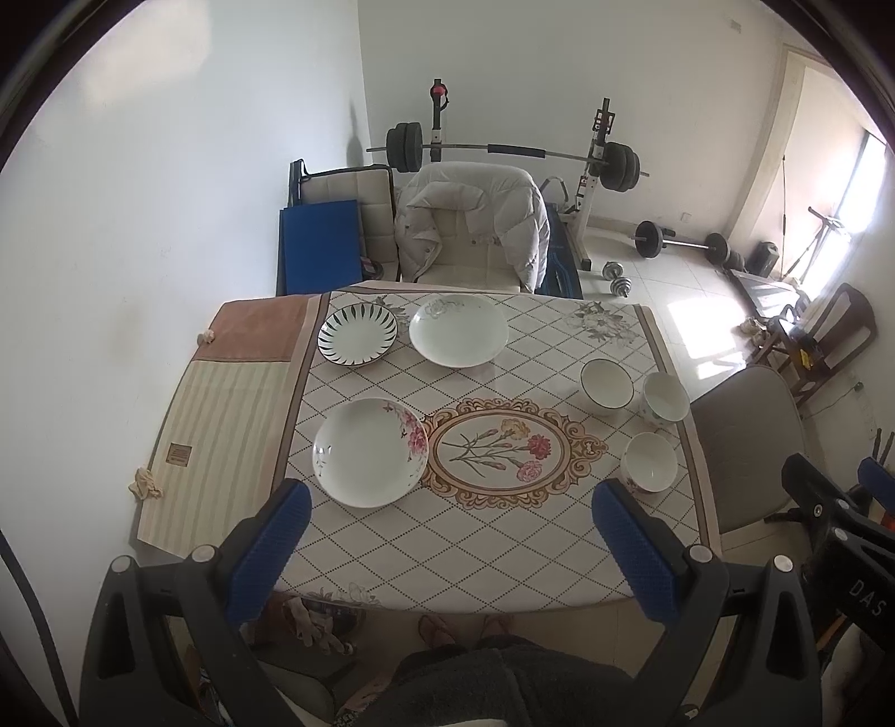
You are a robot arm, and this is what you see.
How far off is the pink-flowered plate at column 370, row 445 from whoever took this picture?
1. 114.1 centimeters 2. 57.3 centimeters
2
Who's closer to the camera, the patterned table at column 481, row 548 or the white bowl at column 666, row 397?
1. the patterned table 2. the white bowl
1
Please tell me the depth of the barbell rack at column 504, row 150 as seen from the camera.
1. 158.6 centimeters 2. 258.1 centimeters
1
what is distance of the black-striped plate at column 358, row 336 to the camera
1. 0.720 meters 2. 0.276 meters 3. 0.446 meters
1
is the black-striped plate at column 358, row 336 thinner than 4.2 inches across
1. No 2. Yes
1
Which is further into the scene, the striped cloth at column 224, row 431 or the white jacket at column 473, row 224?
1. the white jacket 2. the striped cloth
1
